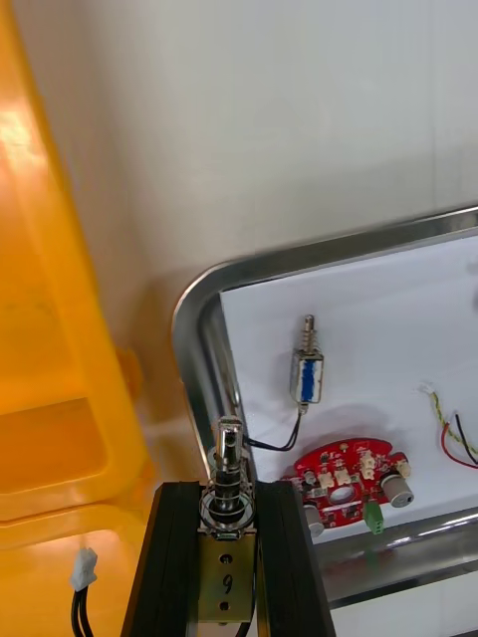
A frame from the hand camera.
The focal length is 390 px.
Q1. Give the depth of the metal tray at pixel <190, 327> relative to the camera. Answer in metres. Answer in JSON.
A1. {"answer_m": 0.200}

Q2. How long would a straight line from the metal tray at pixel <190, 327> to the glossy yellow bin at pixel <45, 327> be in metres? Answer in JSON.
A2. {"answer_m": 0.084}

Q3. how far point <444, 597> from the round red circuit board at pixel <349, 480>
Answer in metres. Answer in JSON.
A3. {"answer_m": 0.187}

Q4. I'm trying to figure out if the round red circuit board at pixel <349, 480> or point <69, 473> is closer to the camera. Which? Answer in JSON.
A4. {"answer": "point <69, 473>"}

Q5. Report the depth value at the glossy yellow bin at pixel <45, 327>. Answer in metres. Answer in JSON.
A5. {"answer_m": 0.217}

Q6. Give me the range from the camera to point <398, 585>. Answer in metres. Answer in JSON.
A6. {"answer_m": 0.269}

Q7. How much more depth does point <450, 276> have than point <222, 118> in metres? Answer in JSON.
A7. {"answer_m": 0.039}

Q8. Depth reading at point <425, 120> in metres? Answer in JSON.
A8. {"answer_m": 0.207}

